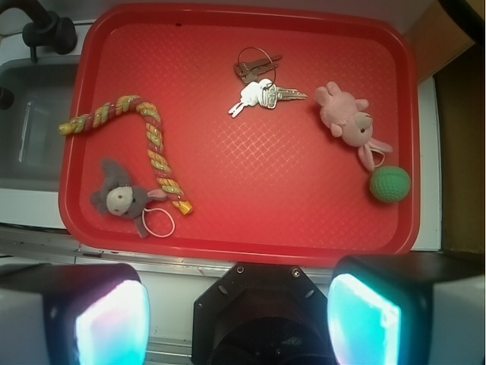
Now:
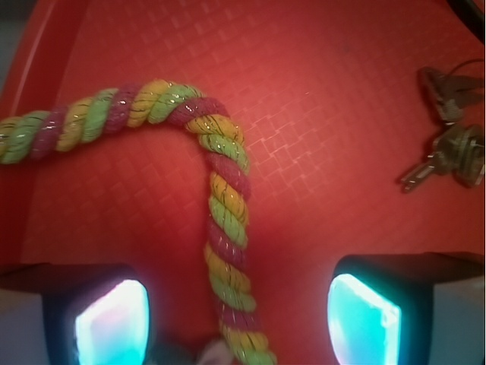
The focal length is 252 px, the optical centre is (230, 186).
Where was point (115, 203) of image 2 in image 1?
[115, 143]
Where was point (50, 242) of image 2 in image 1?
[93, 162]
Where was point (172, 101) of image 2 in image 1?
[129, 101]
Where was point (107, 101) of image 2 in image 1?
[107, 106]
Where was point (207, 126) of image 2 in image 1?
[141, 107]
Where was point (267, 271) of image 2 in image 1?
[176, 159]
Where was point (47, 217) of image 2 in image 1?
[91, 154]
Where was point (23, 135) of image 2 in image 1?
[81, 121]
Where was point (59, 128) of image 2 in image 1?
[93, 117]
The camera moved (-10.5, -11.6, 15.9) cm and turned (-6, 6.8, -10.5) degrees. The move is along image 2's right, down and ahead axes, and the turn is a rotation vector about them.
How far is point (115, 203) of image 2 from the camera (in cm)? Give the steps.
Same point in image 1: (115, 143)
Lens distortion: small
With the camera's turn undone = (115, 143) rotated by (6, -6.8, 10.5) degrees = (86, 86)
Disparity in y = 86 - 203 = -117 px
Pixels from centre = 86 - 186 = -100 px
Depth = (focal length * move down - pixels from centre * move ahead) / disparity = (252 * (-11.6) - (-100) * 15.9) / (-117) = (-2923.2 - (-1590)) / (-117) = -1333.2 / (-117) = 11.4 cm
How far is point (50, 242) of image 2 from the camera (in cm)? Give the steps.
Same point in image 1: (93, 162)
Lens distortion: too large to triangulate
Depth by eye ~ 11.0 cm
